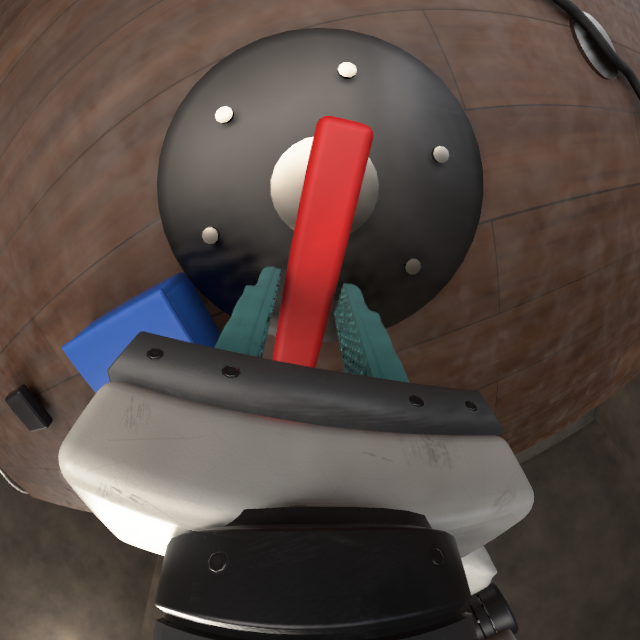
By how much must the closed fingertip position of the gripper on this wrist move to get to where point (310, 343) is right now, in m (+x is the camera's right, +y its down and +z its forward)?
(0.001, 0.034, 0.009)

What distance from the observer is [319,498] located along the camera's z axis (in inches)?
1.68

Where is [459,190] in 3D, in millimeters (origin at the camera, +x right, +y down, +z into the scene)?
(131, -122, 227)

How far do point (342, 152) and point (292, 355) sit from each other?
0.442 feet

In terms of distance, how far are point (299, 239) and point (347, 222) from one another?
0.029 meters

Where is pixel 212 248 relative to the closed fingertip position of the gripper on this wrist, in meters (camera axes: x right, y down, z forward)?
(-0.093, -0.049, 0.063)

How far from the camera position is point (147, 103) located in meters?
0.184

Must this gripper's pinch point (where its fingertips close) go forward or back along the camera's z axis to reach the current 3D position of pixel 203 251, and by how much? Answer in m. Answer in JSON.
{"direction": "forward", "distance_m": 0.064}

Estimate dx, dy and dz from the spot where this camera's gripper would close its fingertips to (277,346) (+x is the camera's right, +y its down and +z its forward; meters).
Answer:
(-0.022, 0.036, 0.011)

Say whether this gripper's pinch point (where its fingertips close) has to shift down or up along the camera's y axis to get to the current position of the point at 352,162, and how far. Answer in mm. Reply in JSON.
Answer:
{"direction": "up", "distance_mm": 68}

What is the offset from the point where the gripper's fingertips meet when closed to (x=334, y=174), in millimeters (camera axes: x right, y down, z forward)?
(15, -62, -43)

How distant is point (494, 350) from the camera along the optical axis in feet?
1.099

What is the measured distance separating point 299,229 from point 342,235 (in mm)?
25

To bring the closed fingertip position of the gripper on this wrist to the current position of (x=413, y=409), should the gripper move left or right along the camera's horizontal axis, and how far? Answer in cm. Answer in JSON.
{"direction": "right", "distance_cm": 3.2}

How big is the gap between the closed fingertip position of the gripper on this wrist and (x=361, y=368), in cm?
8.5

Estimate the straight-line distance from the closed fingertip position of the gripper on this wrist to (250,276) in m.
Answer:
0.100

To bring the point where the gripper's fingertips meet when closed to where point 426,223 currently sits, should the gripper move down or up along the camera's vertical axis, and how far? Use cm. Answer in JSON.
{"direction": "up", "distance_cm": 7.2}

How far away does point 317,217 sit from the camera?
0.153 metres

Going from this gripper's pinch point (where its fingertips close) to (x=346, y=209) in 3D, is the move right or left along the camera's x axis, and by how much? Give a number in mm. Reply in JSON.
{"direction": "right", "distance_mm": 22}

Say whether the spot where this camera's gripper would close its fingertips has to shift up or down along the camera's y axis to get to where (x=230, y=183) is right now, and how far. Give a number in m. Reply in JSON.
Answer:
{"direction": "up", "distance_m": 0.101}
